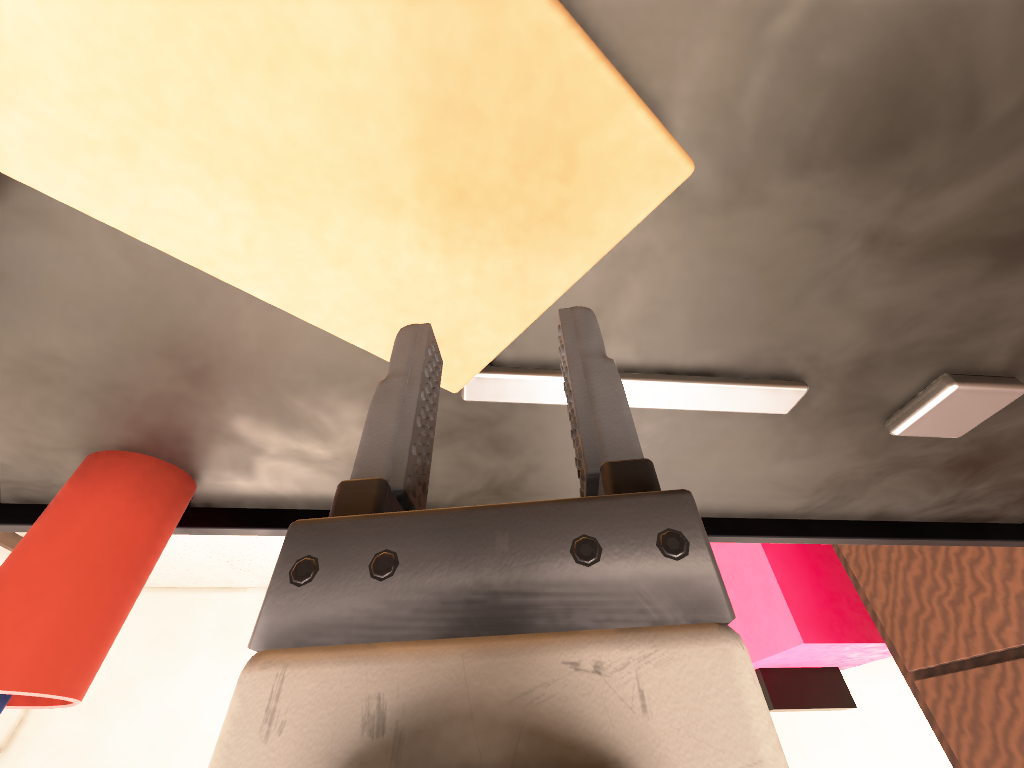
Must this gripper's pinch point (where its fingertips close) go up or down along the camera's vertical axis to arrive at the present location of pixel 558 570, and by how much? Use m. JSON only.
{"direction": "down", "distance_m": 0.042}

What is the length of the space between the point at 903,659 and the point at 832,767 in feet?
5.046

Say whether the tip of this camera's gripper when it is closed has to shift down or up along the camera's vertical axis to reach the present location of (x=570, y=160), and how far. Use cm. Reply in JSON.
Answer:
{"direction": "up", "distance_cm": 5.5}

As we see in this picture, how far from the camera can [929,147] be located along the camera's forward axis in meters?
0.154

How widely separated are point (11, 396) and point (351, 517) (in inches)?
12.15

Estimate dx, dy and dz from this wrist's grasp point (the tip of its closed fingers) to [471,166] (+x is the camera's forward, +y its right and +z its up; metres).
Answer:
(0.002, -0.008, 0.054)

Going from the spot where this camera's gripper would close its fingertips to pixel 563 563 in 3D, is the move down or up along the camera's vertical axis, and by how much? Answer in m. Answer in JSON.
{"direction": "down", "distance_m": 0.042}

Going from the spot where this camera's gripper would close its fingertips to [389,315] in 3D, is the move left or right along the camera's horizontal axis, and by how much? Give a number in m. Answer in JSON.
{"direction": "left", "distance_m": 0.046}

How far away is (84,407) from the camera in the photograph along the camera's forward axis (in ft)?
0.815

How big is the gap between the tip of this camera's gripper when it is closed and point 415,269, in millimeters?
51

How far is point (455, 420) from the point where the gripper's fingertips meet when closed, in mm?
145

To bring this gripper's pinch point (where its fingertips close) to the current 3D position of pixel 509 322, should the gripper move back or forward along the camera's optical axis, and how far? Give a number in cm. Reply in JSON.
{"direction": "forward", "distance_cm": 4.8}

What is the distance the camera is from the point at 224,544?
2452mm

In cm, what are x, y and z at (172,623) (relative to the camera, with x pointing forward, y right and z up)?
(280.8, -227.1, -160.2)

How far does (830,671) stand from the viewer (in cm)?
178.5

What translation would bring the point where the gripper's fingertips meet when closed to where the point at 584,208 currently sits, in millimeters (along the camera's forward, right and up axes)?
(13, 29, 45)

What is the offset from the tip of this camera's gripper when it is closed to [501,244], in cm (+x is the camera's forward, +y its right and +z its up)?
(2.2, 0.1, 3.6)

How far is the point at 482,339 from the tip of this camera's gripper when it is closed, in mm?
56

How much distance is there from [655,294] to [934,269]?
0.126m

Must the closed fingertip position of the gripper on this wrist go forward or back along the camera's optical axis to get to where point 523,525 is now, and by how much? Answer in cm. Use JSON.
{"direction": "back", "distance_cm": 6.2}
